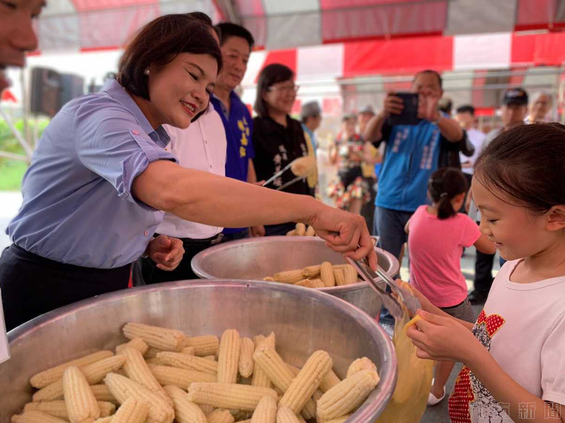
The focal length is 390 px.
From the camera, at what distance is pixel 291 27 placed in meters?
3.97

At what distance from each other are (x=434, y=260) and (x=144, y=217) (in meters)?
1.33

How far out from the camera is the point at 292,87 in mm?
2714

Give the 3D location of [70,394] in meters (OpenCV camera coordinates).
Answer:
(-0.49, 0.43, 0.91)

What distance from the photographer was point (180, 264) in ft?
5.68

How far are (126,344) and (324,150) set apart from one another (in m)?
6.68

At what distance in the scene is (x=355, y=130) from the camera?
6.77 meters

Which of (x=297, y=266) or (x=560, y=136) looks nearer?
(x=560, y=136)

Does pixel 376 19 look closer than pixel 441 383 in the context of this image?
No

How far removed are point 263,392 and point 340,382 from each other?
0.70ft

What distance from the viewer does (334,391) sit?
862mm

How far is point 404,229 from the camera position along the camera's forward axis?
8.54 feet

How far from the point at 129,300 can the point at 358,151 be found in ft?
16.9

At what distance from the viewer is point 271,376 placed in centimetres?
104

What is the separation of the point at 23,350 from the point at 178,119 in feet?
2.33

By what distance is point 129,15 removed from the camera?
10.5 ft

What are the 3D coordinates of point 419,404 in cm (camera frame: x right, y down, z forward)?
(33, 47, 96)

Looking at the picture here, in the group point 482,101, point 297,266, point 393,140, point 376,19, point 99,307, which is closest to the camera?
point 99,307

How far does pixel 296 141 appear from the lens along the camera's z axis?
2760mm

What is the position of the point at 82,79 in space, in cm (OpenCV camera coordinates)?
(-136, -90, 266)

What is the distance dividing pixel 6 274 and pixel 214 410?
0.75m

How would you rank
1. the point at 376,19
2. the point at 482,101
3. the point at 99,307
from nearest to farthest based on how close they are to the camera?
1. the point at 99,307
2. the point at 376,19
3. the point at 482,101

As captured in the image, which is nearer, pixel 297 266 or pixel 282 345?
pixel 282 345
